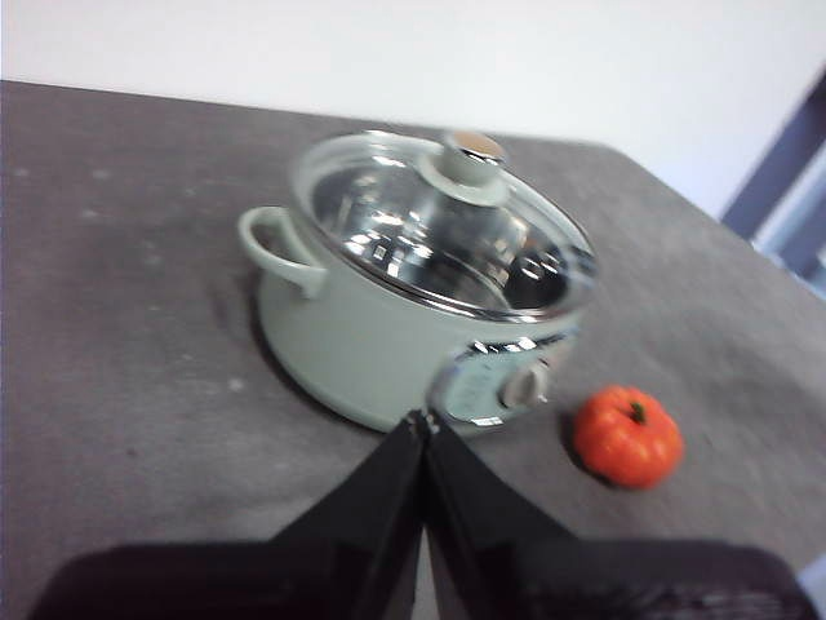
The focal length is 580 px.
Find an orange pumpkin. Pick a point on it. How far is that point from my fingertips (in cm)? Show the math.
Where the fingertips would meet: at (421, 429), depth: about 13.3 cm
Orange pumpkin: at (626, 438), depth: about 44.4 cm
Forward = object depth - fingertip depth = 44.4 - 13.3 = 31.1 cm
Right of the fingertips: about 15.4 cm
Down from the fingertips: about 7.0 cm
Straight-line distance = sqrt(forward^2 + right^2 + down^2) = sqrt(31.1^2 + 15.4^2 + 7.0^2) = 35.4 cm
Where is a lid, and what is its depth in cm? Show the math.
Location: (429, 216)
Opposite edges: (296, 167), (593, 266)
Size in pixels = sqrt((593 - 296)^2 + (266 - 167)^2) = 313 px
Actual size: about 24.0 cm
Depth = focal length * actual size / size in pixels = 580 * 24.0 / 313 = 44.5 cm
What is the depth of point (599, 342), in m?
0.622
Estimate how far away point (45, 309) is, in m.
0.427
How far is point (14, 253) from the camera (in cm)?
45.9
